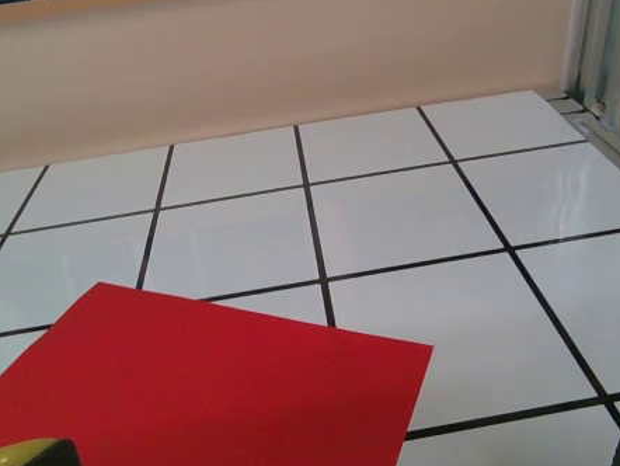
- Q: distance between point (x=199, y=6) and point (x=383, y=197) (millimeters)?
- Approximately 214 mm
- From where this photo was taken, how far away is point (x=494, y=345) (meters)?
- Approximately 0.24 m
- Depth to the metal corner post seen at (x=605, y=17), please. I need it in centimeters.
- Approximately 44 cm
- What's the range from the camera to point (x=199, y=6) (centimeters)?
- Approximately 43 cm
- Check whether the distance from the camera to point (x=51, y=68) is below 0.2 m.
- No
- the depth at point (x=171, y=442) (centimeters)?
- Approximately 22 cm
